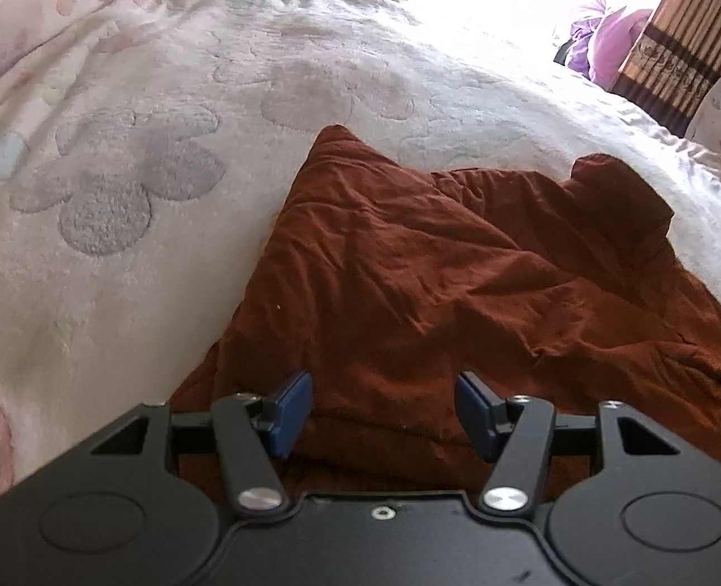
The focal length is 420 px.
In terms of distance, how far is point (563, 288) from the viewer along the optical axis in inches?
9.79

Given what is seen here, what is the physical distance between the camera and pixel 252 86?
0.381 m

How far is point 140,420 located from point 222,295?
0.133 meters

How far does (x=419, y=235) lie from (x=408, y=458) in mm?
129

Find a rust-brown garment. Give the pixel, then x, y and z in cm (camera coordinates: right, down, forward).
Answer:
[466, 282], at (5.9, -0.6, 22.9)

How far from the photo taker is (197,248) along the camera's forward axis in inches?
9.08

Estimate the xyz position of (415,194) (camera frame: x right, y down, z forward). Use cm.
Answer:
(3.4, -6.2, 25.8)

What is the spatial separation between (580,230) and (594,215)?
0.026 metres

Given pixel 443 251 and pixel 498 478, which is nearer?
pixel 498 478

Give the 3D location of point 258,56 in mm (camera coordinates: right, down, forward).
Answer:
(-129, -288, 444)

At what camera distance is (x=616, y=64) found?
1.562m

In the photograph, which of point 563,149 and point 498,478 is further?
point 563,149

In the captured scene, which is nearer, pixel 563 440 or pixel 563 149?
pixel 563 440

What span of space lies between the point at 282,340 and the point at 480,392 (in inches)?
3.43

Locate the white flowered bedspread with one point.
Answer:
(163, 148)

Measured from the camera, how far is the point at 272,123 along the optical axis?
343 millimetres

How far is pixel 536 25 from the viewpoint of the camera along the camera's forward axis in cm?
199.5

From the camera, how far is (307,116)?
1.204 ft

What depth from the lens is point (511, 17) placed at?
1987 millimetres
